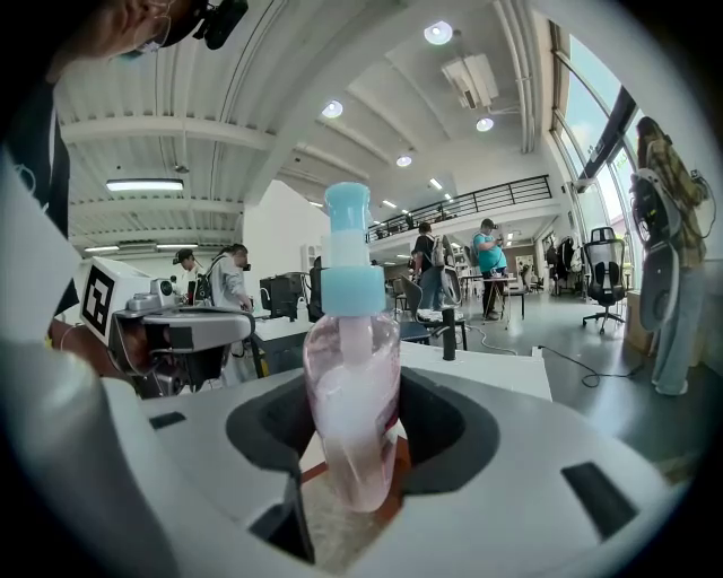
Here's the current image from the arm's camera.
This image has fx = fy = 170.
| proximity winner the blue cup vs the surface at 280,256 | no blue cup in this image |
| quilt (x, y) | not in this picture |
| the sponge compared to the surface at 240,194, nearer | not in the image |
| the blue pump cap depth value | 6 cm |
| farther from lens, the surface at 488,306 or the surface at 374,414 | the surface at 488,306 |
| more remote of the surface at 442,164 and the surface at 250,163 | the surface at 442,164 |
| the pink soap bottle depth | 6 cm |
